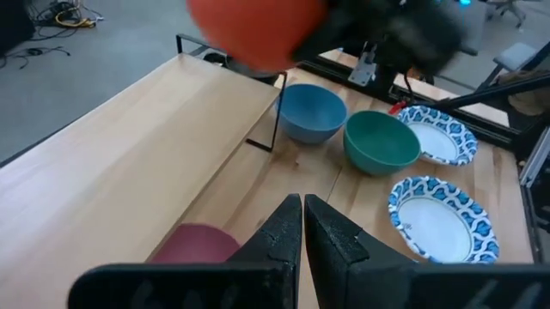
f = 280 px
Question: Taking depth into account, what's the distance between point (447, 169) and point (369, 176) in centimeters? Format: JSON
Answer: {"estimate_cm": 19.0}

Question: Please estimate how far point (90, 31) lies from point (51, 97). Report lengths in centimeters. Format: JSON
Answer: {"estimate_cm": 86.5}

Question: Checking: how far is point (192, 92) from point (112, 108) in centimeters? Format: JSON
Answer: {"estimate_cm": 10.9}

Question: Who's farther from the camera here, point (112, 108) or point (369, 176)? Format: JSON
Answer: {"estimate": "point (369, 176)"}

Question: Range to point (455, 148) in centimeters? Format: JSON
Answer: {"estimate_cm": 62.2}

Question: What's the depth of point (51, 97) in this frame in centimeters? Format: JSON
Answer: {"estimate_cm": 172.7}

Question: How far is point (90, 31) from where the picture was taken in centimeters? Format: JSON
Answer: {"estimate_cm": 227.0}

